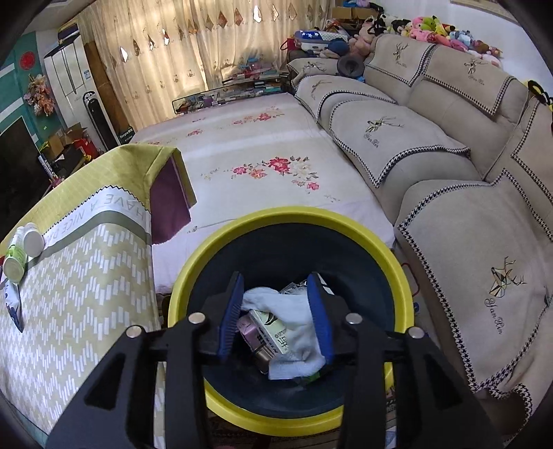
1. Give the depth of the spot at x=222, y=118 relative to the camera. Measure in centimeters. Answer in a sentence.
The spot at x=222, y=118 has a depth from the camera of 163.8 centimeters.
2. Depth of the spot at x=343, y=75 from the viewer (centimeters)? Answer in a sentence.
The spot at x=343, y=75 is at a depth of 138.9 centimeters.
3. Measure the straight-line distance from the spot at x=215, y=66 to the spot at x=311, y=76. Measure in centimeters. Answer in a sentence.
The Euclidean distance from the spot at x=215, y=66 to the spot at x=311, y=76 measures 136.6 centimeters.
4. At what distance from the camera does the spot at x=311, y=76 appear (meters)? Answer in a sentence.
The spot at x=311, y=76 lies at roughly 1.384 meters from the camera.
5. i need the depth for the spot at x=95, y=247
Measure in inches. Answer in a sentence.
The depth of the spot at x=95, y=247 is 7.0 inches.
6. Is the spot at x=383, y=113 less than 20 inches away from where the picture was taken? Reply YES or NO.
NO
